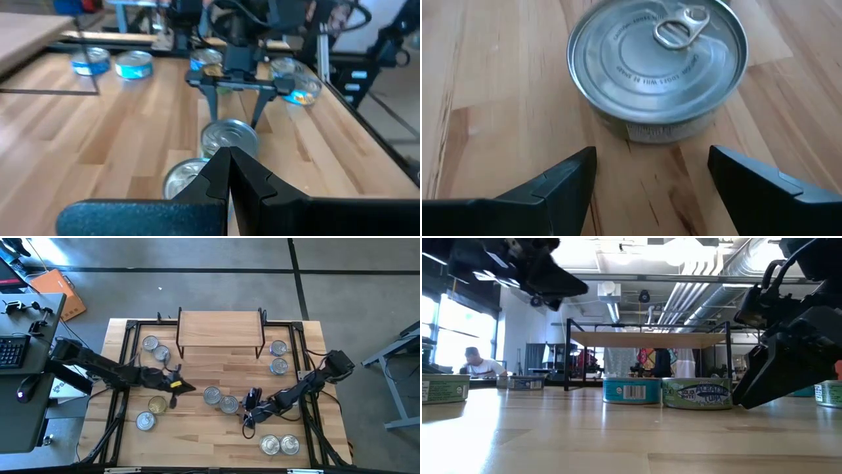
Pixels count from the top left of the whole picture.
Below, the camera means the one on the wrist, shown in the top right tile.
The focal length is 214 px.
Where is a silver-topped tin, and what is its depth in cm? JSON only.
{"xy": [658, 68], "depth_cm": 8.4}
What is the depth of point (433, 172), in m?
0.101
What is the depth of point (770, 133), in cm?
9.4
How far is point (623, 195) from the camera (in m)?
0.092
